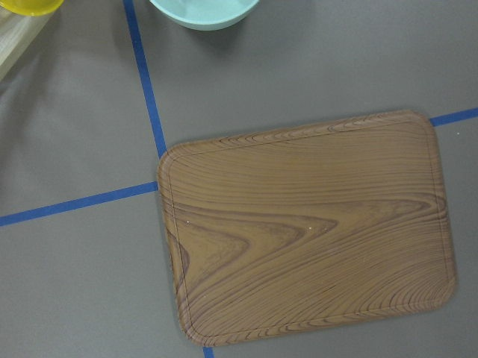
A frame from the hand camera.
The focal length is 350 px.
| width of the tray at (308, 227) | 8.5 in |
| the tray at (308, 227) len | 12.0 in |
